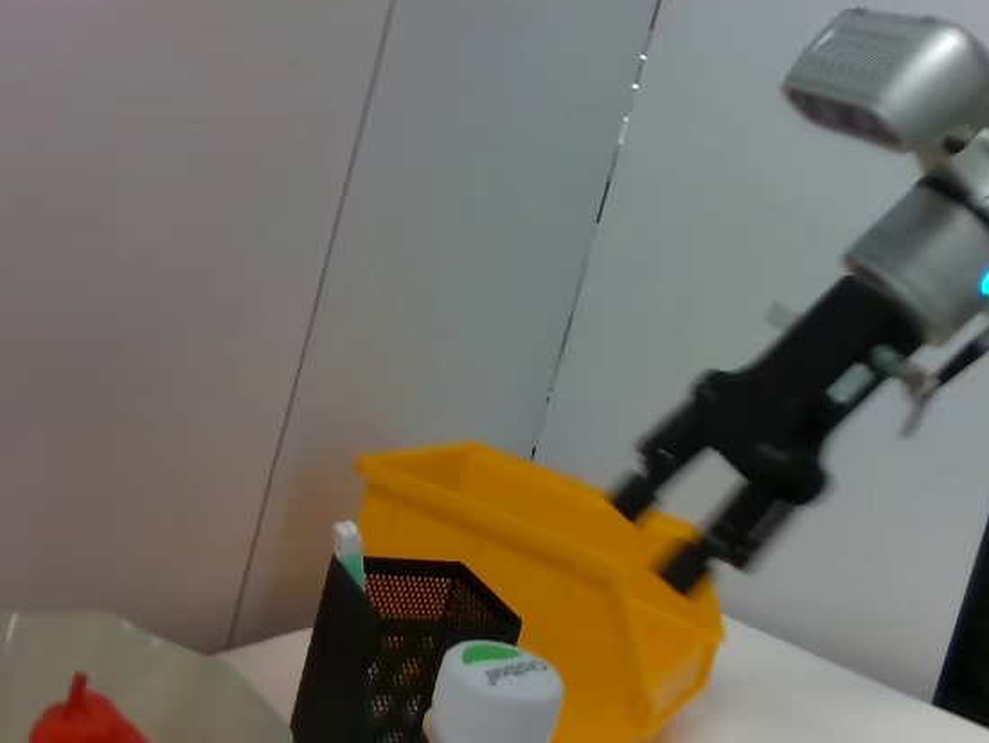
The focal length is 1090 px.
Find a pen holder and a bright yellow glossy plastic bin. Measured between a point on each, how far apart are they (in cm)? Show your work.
Pen holder: pixel (382, 639), depth: about 46.5 cm
Bright yellow glossy plastic bin: pixel (633, 644), depth: about 58.8 cm
Gap across the image: about 12.1 cm
Depth gap = 58.8 - 46.5 = 12.3 cm
Straight-line distance = sqrt(gap across the image^2 + depth gap^2) = sqrt(12.1^2 + 12.3^2) = 17.3 cm
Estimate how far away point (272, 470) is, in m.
0.68
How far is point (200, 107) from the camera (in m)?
0.55
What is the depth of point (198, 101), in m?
0.55
